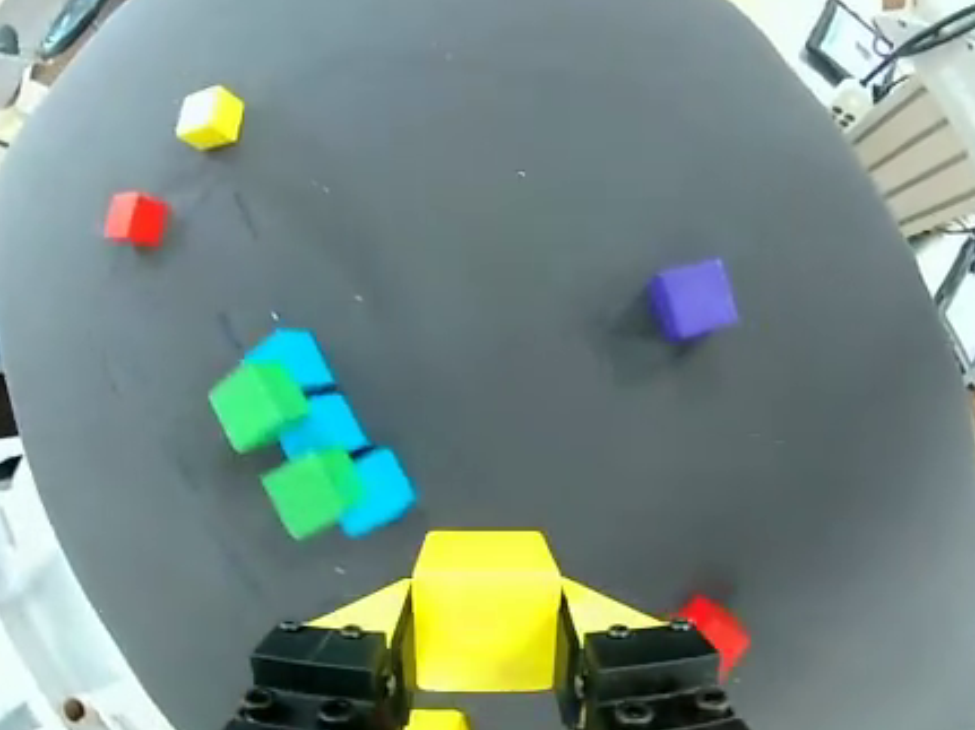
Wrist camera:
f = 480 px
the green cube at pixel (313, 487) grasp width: 1.1 in.
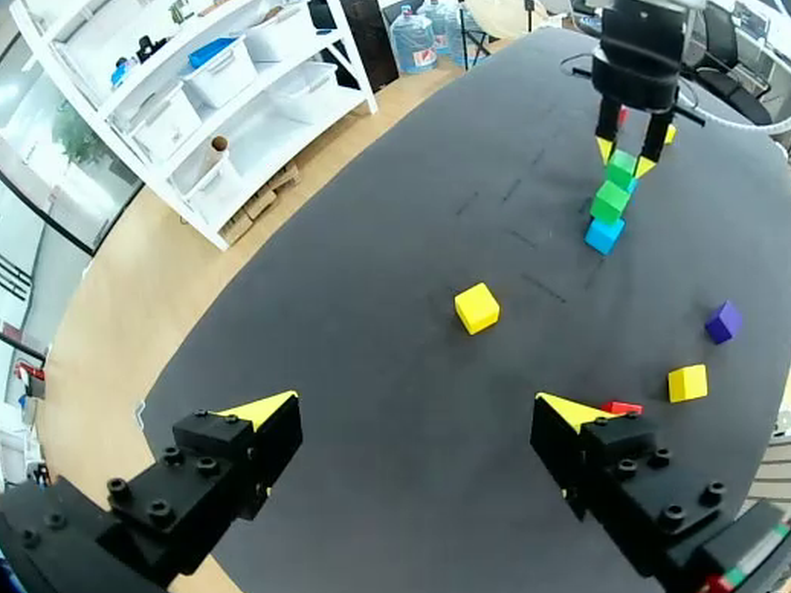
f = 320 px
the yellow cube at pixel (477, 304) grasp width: 1.3 in.
